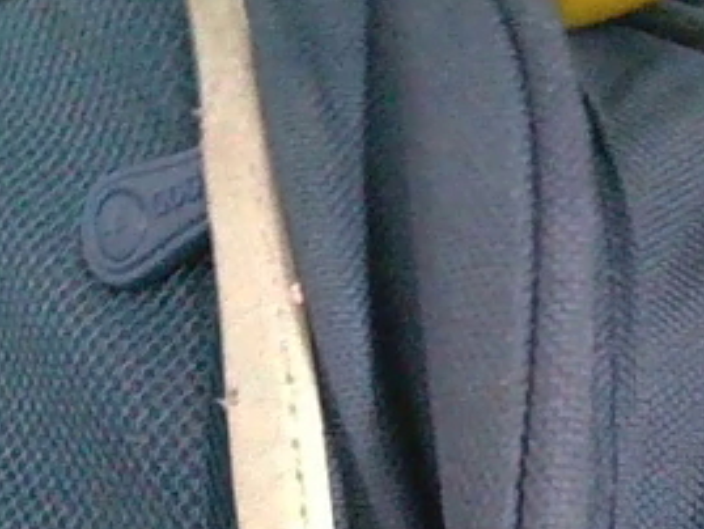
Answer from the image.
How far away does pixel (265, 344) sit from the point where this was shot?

Around 11.0 centimeters

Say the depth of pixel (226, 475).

Around 11.2 centimeters

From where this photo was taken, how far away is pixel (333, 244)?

Around 11.0 centimeters

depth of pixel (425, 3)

Around 11.1 centimeters

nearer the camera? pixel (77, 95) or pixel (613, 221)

Pixel (613, 221)

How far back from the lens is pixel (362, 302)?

Around 10.7 centimeters

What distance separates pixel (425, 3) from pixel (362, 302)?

Around 3.2 centimeters

